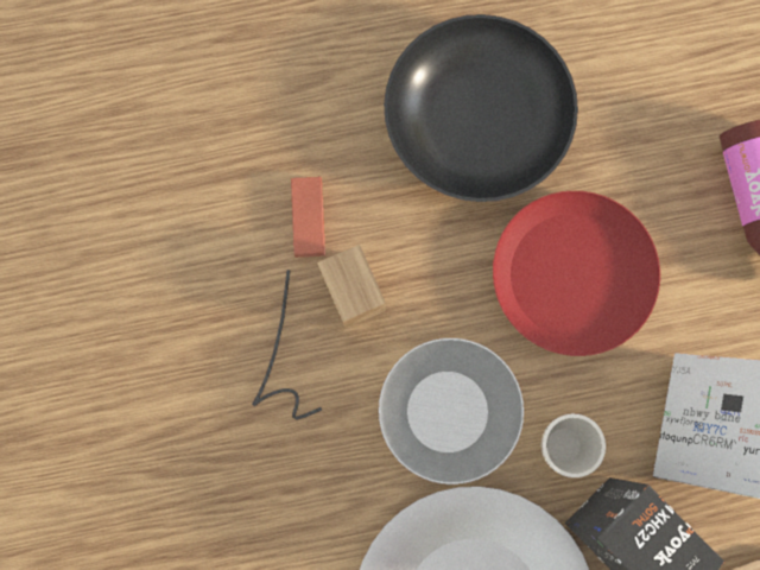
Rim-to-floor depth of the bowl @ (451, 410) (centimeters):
4.8cm
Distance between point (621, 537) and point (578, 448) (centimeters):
14.2cm
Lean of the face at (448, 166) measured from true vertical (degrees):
61 deg
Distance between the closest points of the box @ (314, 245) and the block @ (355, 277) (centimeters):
1.2cm
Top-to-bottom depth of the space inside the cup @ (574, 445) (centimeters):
4.8cm
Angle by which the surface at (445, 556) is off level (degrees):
0 deg
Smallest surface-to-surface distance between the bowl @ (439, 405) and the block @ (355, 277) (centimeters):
4.3cm
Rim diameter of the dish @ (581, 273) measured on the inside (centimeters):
13.8cm
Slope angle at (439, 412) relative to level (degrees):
0 deg
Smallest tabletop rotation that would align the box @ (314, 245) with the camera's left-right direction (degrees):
87 deg
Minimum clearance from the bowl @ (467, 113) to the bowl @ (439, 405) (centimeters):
11.8cm
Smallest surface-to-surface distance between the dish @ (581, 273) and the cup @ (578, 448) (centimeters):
5.1cm
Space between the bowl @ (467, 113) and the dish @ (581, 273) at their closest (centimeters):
1.4cm
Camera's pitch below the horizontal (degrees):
82 deg
